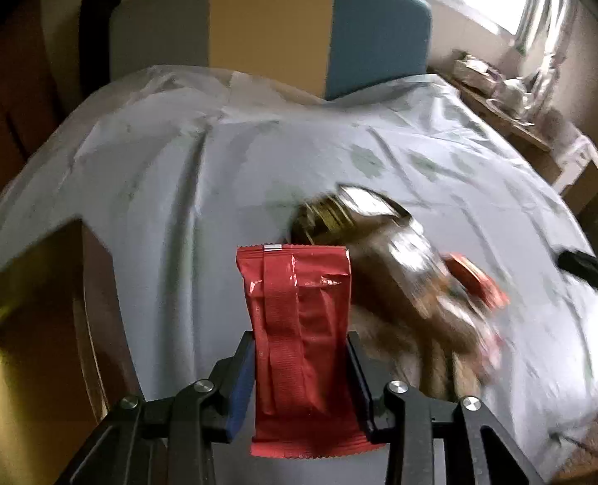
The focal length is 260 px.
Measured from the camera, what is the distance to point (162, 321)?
164mm

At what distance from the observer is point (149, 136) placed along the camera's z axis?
0.309 metres

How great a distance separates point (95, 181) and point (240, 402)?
1.089 feet

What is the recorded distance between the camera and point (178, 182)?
252 millimetres

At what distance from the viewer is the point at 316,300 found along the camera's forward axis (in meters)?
0.103

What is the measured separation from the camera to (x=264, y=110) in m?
0.609

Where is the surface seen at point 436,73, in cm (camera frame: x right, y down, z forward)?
(61.3, -79.2, 85.4)

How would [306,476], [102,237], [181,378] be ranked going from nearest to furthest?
[306,476] → [181,378] → [102,237]

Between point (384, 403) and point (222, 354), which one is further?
point (222, 354)

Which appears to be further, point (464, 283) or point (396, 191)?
point (396, 191)

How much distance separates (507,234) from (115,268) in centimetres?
46.5

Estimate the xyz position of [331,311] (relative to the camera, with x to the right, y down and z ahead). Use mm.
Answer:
(13, 29, 103)

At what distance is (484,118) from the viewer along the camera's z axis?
0.679m

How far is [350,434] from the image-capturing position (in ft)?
0.277

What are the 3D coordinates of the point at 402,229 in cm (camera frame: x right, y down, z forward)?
(7.8, -1.1, 18.3)

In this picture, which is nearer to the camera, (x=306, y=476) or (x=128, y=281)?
(x=306, y=476)

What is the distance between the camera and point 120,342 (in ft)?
0.448

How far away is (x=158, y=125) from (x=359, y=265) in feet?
1.310

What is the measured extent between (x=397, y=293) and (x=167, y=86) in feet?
2.288

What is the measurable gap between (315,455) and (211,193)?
230 millimetres

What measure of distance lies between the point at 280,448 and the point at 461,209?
322mm

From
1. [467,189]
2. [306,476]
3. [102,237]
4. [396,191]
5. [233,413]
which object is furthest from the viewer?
[467,189]

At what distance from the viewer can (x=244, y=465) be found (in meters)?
0.110
